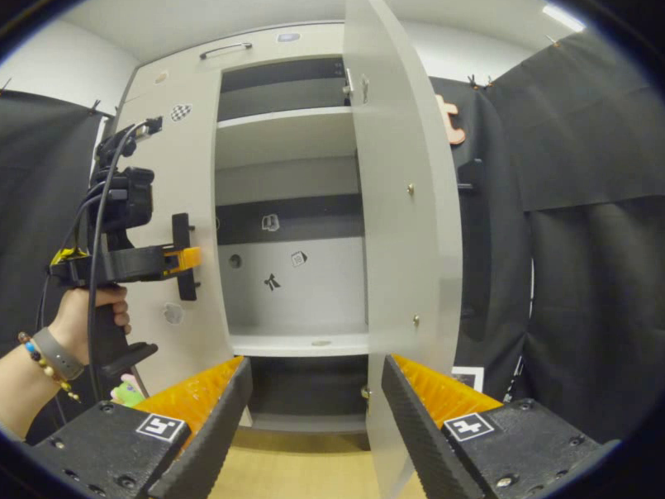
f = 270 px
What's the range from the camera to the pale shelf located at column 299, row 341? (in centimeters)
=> 49.4 cm
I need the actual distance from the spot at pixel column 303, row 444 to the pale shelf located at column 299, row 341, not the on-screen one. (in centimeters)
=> 36.4 cm
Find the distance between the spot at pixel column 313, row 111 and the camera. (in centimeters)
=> 39.0 cm
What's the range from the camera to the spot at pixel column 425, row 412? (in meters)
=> 0.083 m
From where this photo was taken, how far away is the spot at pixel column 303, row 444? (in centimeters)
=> 50.7 cm
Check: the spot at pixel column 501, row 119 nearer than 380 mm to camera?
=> no
